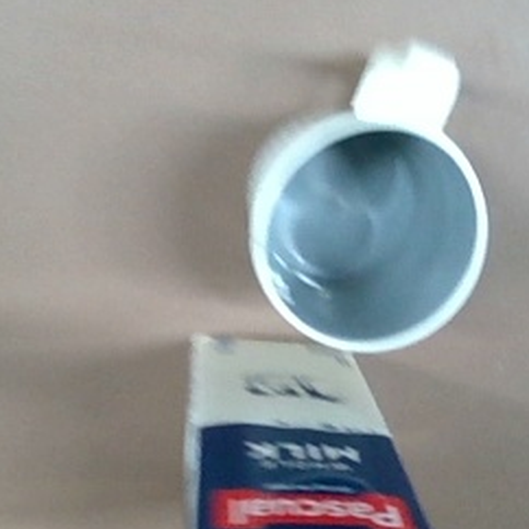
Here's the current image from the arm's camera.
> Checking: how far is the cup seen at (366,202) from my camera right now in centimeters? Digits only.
39.0
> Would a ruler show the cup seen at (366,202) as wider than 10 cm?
No.
